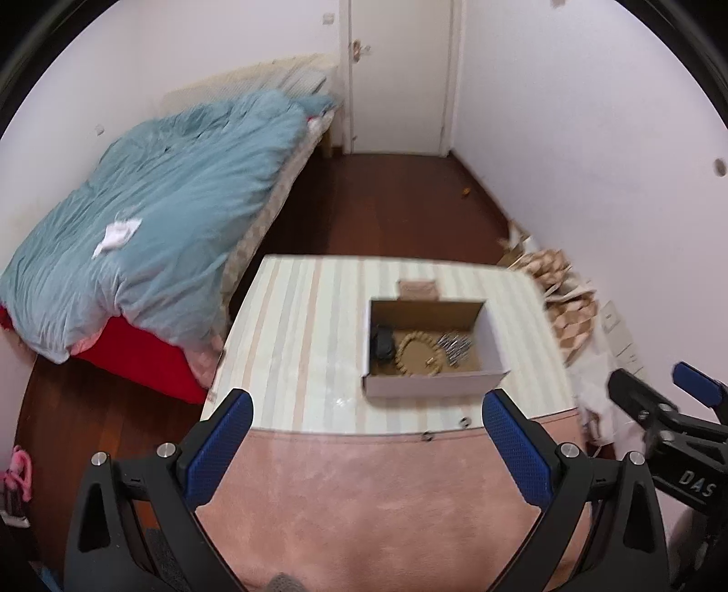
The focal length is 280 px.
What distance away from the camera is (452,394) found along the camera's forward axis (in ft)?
1.17

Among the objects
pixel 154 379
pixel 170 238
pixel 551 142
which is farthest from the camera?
pixel 551 142

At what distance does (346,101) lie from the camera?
1.82 meters

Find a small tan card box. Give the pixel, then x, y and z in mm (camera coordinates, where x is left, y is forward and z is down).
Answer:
(418,289), at (-95, 497, -35)

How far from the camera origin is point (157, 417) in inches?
28.69

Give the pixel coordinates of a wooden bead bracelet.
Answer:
[417, 355]

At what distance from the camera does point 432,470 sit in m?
0.30

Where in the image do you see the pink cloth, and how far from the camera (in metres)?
(387, 509), 0.267 metres

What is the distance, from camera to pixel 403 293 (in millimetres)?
490

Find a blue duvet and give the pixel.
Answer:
(173,191)

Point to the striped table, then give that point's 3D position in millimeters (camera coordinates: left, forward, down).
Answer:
(309, 328), at (90, 441, 32)

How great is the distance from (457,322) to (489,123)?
1662mm

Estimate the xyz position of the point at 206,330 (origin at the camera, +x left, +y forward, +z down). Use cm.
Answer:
(28.3, 43.9, 3.9)

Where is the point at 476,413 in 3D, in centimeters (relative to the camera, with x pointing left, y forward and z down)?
(-15.2, 34.6, 14.5)

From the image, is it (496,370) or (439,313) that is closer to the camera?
(496,370)

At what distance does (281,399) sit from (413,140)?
2.44 m

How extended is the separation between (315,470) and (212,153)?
2.968 feet

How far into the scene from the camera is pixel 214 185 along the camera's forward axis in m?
0.53

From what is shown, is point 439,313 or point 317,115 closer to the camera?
point 439,313

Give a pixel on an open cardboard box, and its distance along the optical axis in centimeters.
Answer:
(493, 345), 35.1 centimeters

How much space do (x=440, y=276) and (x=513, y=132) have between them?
1276 mm

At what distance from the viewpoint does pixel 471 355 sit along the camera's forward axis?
1.328 ft

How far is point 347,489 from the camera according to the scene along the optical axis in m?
0.28
